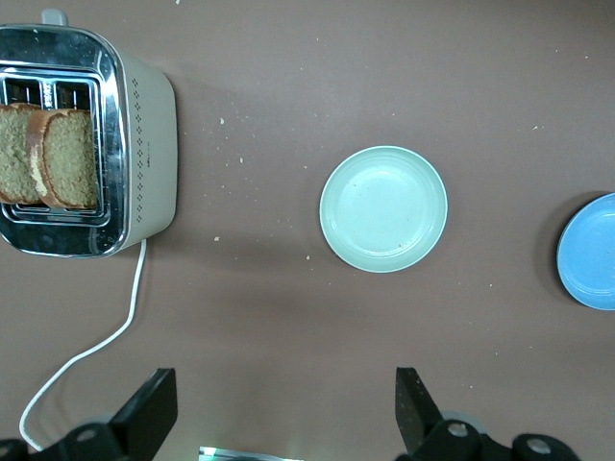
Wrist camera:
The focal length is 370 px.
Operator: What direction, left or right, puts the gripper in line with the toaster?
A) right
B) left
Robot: B) left
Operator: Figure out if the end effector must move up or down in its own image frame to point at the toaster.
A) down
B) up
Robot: B) up
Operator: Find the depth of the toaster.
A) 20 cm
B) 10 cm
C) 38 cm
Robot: C) 38 cm
